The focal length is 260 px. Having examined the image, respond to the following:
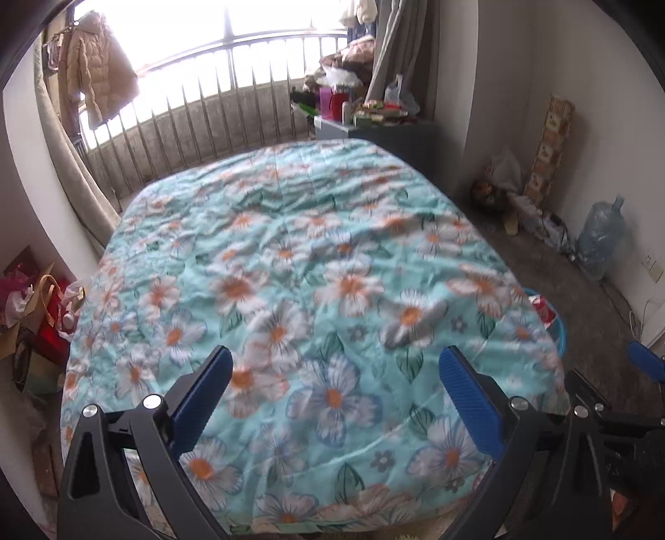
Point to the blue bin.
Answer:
(559,332)

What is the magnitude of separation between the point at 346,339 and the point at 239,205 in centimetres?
26.2

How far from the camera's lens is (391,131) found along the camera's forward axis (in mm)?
996

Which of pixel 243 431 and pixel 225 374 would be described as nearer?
pixel 225 374

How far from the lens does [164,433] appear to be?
2.05 inches

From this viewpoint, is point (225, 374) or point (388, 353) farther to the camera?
point (388, 353)

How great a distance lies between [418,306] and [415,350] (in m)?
0.044

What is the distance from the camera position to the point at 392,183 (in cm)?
36.9

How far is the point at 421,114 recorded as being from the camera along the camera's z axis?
1.201m

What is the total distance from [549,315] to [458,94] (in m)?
1.153

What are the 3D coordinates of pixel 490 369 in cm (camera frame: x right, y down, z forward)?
(14.3, 8.3, 18.9)

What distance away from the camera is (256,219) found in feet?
1.094

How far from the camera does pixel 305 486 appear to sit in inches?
5.34

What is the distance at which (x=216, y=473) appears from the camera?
0.446 feet

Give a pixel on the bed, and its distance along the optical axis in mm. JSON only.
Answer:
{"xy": [291, 270], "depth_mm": 269}

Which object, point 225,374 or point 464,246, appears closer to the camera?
point 225,374

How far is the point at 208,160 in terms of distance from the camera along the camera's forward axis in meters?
1.910

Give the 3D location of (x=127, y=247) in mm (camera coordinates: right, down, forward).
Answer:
(-342, -52, 323)

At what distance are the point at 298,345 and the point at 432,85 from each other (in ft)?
5.108
